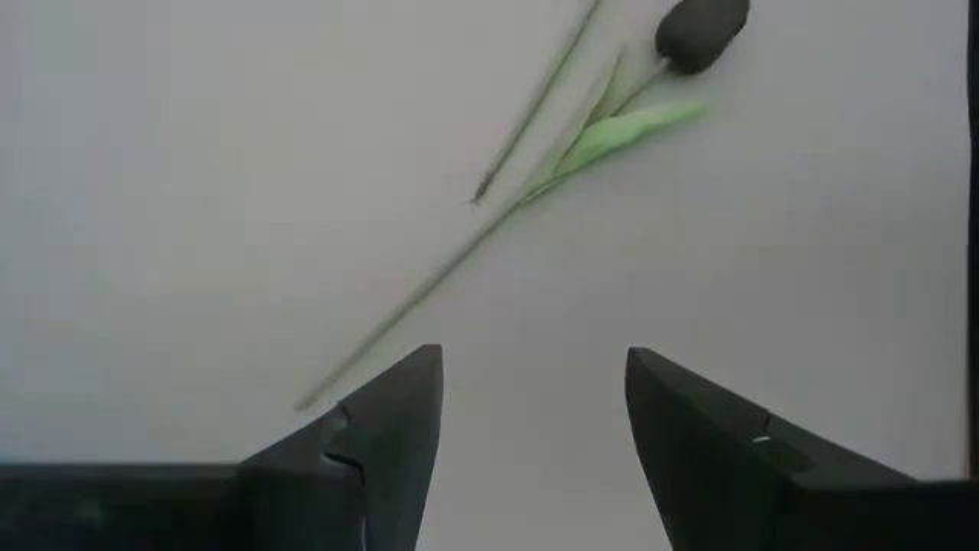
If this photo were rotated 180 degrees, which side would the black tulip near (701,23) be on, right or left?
Left
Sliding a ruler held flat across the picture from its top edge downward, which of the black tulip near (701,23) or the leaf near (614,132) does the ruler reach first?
The black tulip
